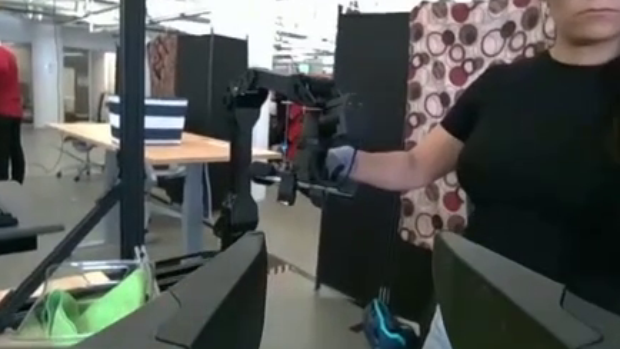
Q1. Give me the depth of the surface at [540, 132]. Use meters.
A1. around 0.712 meters

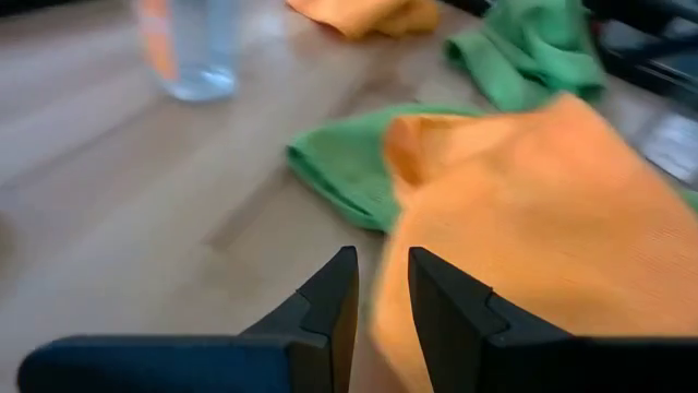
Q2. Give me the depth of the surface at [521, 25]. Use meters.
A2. around 0.376 meters

